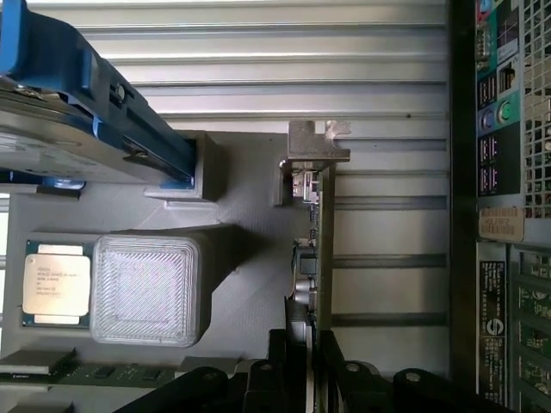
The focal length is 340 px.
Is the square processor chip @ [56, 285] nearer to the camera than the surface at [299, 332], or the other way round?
The surface at [299, 332].
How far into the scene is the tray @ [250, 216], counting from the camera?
About 22.3 cm.
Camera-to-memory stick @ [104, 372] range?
About 20.6 cm.
